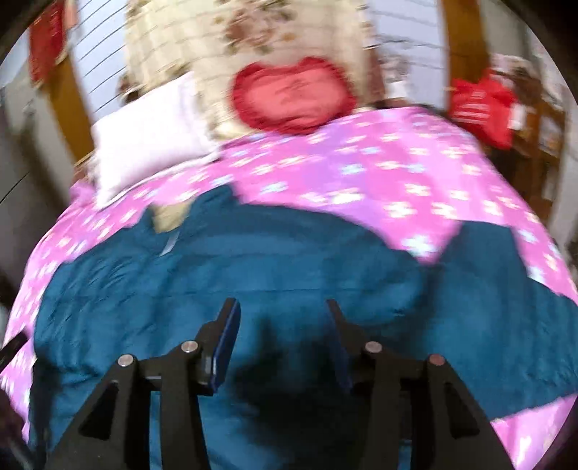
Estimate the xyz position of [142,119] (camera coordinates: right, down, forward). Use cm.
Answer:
(-45.0, -37.0, 51.4)

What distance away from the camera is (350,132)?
0.551 metres

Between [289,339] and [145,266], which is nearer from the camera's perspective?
[289,339]

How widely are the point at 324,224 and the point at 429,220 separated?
16.4cm

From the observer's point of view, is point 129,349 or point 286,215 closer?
point 129,349

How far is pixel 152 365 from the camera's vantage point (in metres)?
0.061

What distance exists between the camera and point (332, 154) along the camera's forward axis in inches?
17.94

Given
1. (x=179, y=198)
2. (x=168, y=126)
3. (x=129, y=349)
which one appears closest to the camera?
(x=129, y=349)

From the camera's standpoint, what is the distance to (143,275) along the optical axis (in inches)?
8.09

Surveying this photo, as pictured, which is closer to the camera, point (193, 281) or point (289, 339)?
point (289, 339)

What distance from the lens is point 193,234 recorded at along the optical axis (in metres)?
0.267

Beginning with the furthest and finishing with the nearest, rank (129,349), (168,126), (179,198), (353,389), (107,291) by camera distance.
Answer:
(168,126)
(179,198)
(107,291)
(129,349)
(353,389)

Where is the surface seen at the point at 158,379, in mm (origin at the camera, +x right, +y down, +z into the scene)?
(-46, 51, 56)

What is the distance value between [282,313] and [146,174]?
0.590 meters

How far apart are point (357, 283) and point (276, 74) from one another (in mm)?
776

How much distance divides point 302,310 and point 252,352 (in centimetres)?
5.0

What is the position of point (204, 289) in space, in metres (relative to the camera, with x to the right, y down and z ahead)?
(-0.076, 0.049, 0.186)

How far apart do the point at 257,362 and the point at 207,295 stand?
0.076 m

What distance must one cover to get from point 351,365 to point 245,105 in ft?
2.638

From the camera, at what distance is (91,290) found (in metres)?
0.204

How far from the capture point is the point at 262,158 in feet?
1.591

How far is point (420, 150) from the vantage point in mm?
424

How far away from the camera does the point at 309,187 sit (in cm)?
36.5
